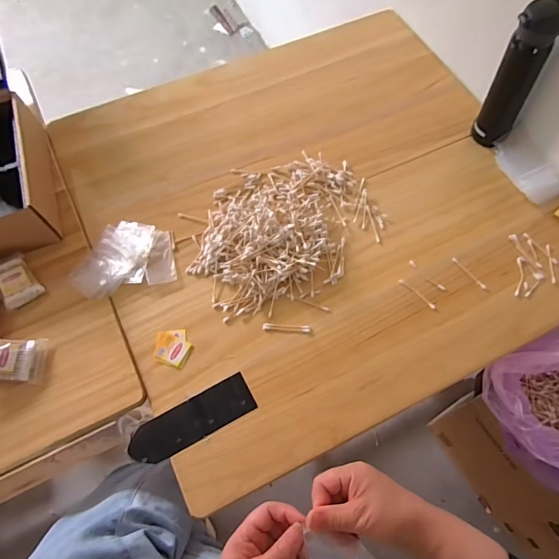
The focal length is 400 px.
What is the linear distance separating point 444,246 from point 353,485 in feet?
1.486

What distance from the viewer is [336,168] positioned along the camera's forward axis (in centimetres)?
76.0

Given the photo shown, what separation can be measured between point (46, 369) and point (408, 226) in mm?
615

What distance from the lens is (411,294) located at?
623 millimetres

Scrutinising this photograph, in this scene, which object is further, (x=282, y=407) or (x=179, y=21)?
(x=179, y=21)

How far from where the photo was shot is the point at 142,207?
741 mm

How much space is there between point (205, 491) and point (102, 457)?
651 millimetres

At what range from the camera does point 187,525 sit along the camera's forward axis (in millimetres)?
521

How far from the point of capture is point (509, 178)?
2.379 feet

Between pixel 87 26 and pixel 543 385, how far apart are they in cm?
232.5

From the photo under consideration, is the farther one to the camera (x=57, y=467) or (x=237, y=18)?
(x=237, y=18)

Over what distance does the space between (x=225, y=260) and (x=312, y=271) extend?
141 millimetres

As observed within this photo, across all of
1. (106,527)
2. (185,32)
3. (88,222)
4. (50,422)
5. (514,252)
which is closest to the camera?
(106,527)

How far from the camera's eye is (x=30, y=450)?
544 millimetres

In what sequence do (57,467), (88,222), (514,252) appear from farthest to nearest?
(57,467) → (88,222) → (514,252)

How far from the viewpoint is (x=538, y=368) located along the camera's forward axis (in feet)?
1.909

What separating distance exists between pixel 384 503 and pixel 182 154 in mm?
691

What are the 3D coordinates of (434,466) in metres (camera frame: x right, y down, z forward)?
(0.421, 0.509, 0.975)

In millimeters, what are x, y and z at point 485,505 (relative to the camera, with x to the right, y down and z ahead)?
(528, 580, 893)

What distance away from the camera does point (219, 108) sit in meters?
0.856

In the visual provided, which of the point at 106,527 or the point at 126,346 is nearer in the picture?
the point at 106,527

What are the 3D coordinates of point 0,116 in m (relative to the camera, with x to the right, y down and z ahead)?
(-0.474, -0.267, 0.782)

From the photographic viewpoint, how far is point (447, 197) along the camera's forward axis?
726 millimetres
